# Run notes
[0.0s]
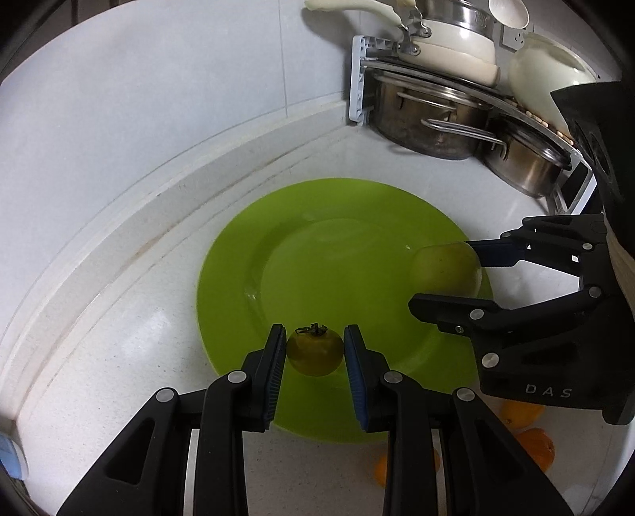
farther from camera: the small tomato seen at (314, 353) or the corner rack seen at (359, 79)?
the corner rack
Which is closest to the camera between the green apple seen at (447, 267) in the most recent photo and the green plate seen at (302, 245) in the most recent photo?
the green apple
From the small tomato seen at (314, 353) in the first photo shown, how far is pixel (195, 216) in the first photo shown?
20.4 cm
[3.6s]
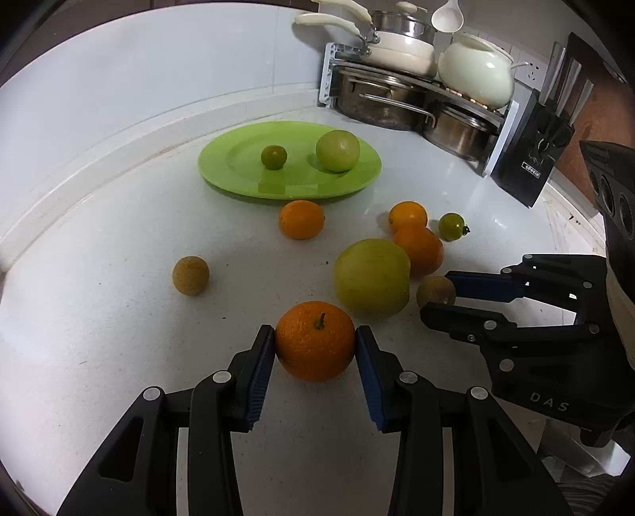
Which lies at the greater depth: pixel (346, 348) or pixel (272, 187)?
pixel (272, 187)
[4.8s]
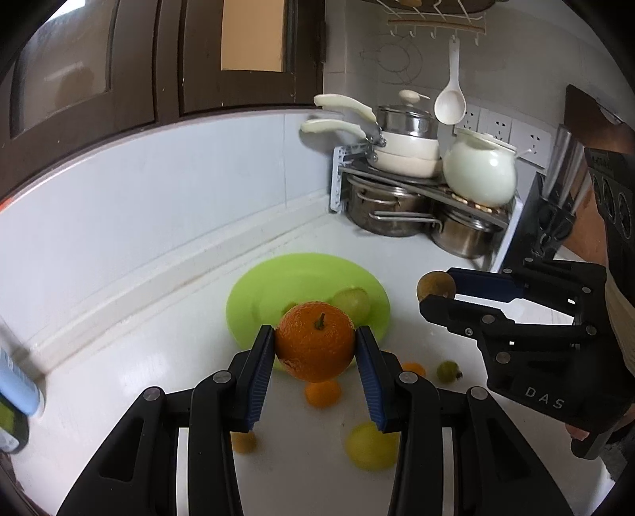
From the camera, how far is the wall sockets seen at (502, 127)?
36.9 cm
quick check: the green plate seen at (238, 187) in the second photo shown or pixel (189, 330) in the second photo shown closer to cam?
pixel (189, 330) in the second photo shown
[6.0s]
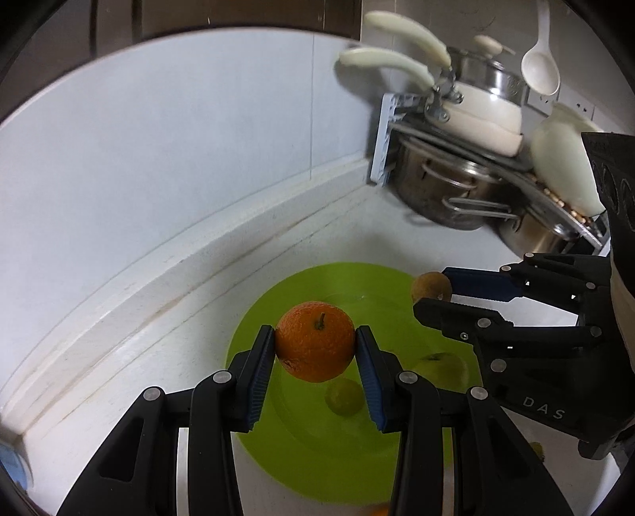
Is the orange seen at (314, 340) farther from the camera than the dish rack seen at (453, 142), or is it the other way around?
the dish rack
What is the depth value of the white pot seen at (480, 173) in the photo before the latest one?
31.8 cm
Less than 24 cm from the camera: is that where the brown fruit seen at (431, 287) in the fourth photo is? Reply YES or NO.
YES
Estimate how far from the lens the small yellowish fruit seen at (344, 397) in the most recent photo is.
15.3 cm
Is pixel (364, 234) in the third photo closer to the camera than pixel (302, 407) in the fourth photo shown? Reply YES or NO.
NO
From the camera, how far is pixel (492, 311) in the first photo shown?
8.6 cm
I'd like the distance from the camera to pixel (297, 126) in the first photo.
29.2 cm
